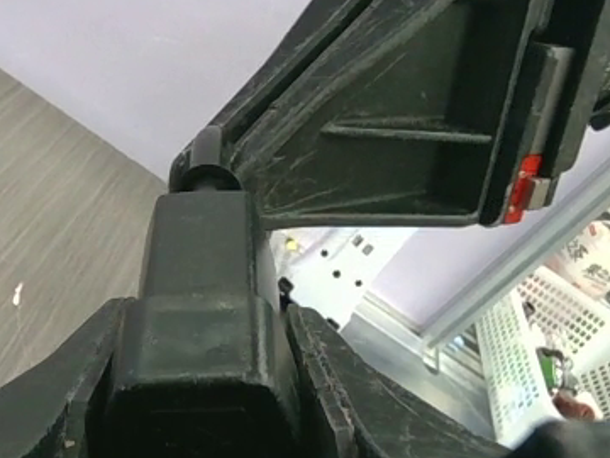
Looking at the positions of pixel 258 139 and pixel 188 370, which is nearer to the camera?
pixel 188 370

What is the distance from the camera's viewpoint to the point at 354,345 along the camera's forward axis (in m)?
0.86

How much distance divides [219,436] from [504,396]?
2.869 ft

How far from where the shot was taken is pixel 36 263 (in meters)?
0.64

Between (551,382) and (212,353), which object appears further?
(551,382)

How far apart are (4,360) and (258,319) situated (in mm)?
506

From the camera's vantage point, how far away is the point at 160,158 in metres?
0.87

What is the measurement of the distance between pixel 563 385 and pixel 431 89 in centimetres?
93.2

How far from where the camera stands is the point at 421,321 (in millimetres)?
949

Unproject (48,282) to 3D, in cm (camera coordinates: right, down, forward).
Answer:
(-23.0, 4.8, 63.5)

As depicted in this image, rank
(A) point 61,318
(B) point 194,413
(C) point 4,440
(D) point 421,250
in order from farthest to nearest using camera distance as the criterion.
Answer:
1. (D) point 421,250
2. (A) point 61,318
3. (B) point 194,413
4. (C) point 4,440

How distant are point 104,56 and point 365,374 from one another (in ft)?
2.58

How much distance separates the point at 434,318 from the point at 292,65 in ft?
2.58

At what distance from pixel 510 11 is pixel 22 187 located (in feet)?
2.00

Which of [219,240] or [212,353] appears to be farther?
[219,240]

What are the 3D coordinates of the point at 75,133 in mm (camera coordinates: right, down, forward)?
(-265, -110, 819)

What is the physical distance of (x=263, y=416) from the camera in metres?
0.10

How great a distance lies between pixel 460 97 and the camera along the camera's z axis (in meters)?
0.20

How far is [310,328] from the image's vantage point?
0.13 meters

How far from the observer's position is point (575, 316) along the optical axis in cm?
112.2

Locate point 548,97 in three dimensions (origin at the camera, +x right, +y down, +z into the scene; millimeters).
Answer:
(63, -34, 199)

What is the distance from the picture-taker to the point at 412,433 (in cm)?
8.2

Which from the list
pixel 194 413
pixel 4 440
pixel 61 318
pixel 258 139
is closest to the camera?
pixel 4 440
